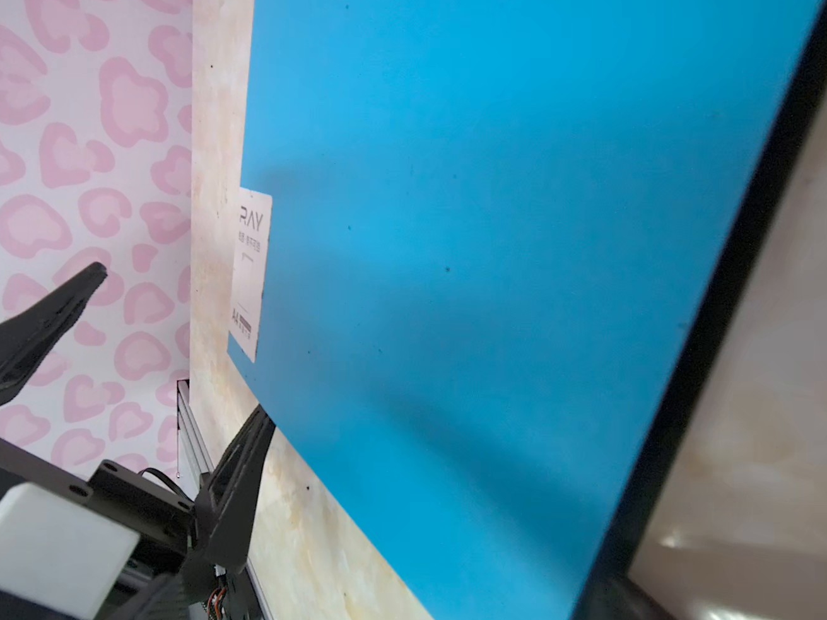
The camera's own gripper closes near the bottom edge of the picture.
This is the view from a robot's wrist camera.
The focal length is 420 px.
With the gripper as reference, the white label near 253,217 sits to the left.
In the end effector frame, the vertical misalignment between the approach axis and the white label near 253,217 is 4.8 centimetres up.
